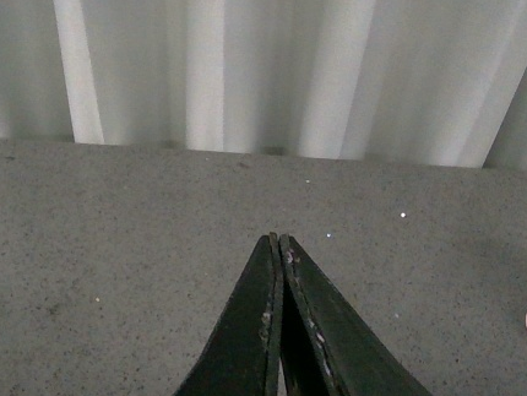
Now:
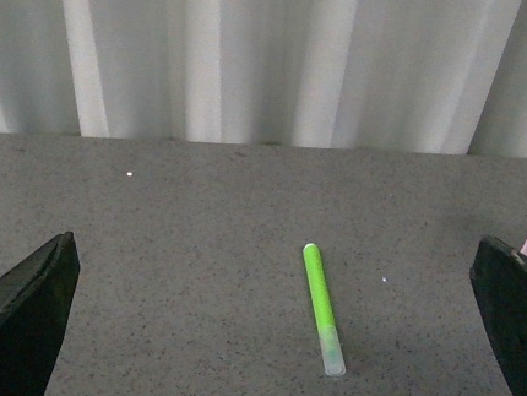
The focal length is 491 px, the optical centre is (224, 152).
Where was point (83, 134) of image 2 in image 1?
[77, 140]
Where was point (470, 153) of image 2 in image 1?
[486, 166]
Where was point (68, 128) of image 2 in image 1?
[60, 133]
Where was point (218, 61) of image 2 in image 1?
[221, 68]
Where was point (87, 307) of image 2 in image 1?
[77, 345]
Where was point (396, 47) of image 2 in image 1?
[413, 53]
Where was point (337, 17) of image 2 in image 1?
[351, 23]
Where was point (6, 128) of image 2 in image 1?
out of view
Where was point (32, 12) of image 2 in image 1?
[21, 11]
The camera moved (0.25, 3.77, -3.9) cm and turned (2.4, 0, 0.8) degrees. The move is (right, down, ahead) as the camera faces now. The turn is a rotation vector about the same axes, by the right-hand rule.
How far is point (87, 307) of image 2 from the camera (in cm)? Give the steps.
In image 1: (77, 345)
Lens distortion: small
Without the rotation = (77, 345) rotated by (-2.4, 0, -0.8) degrees = (77, 371)
Shift in y = 371 - 307 = 64 px
Pixels from centre = 371 - 152 = 219 px
Depth = (focal length * move down - pixels from centre * move ahead) / shift = (491 * 3.77 - 219 * (-3.9)) / 64 = (1851.07 - (-854.1)) / 64 = 2705.17 / 64 = 42.3 cm
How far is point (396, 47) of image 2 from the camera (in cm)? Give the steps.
In image 1: (413, 53)
Lens distortion: small
Without the rotation = (413, 53) rotated by (-2.4, 0, -0.8) degrees = (410, 72)
Shift in y = 72 - 47 = 25 px
Pixels from centre = 72 - 152 = -80 px
Depth = (focal length * move down - pixels from centre * move ahead) / shift = (491 * 3.77 - (-80) * (-3.9)) / 25 = (1851.07 - 312) / 25 = 1539.07 / 25 = 61.6 cm
